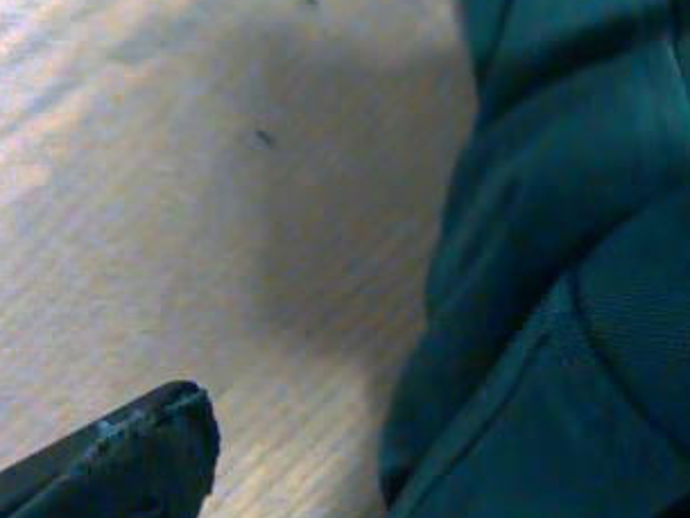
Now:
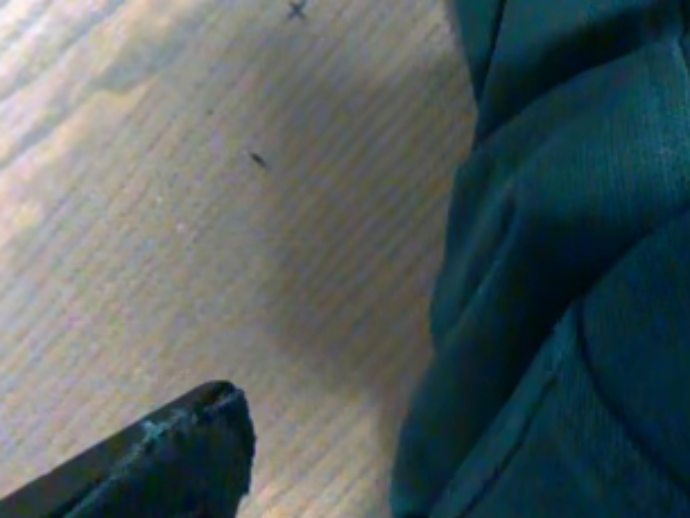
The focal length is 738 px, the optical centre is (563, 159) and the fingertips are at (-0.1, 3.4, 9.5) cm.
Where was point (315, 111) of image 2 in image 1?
[322, 93]
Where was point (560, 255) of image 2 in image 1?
[555, 229]
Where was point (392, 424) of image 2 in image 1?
[383, 385]
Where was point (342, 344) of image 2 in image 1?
[336, 313]
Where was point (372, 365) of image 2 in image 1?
[363, 334]
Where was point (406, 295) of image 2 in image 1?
[399, 269]
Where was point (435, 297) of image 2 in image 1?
[431, 269]
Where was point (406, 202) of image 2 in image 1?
[405, 182]
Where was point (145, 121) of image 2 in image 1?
[155, 93]
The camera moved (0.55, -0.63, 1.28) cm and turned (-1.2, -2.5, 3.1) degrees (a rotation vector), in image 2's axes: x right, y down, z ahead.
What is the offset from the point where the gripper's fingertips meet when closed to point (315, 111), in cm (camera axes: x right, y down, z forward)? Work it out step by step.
Same point in image 1: (322, 93)
Lens distortion: small
Corrected for the turn = (322, 93) rotated by (1.2, 2.5, -3.1) degrees = (353, 91)
Shift in x = 353 − 315 = 38 px
Pixels from centre = 353 − 563 = -210 px
Depth = (focal length × move right − pixels from centre × move ahead) / shift = (738 × 0.55 − (-210) × 1.28) / 38 = (405.9 − (-268.8)) / 38 = 674.7 / 38 = 17.8 cm
Right of the camera = (x − centre x) × depth / focal length = (315 − 563) × 17.8 / 738 = -6.0 cm
Down from the camera = (y − centre y) × depth / focal length = (111 − 159) × 17.8 / 738 = -1.2 cm
Offset = (right, down, depth) − fingertips = (-6.0, -1.2, 17.8) − (-0.1, 3.4, 9.5) = (-5.9, -4.6, 8.3) cm
Between the fingers? no
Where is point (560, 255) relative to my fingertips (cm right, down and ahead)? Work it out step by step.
Same point in image 1: (555, 229)
Lens distortion: small
Corrected for the turn = (555, 229) rotated by (1.2, 2.5, -3.1) degrees = (591, 213)
Shift in y = 213 − 255 = -42 px
Pixels from centre = 213 − 159 = 54 px
Depth = (focal length × move down − pixels from centre × move ahead) / shift = (738 × (-0.63) − 54 × 1.28) / (-42) = (-464.94 − 69.12) / (-42) = -534.06 / (-42) = 12.7 cm
Right of the camera = (x − centre x) × depth / focal length = (560 − 563) × 12.7 / 738 = -0.1 cm
Down from the camera = (y − centre y) × depth / focal length = (255 − 159) × 12.7 / 738 = 1.7 cm
Offset = (right, down, depth) − fingertips = (-0.1, 1.7, 12.7) − (-0.1, 3.4, 9.5) = (0.0, -1.7, 3.2) cm
Between the fingers? no
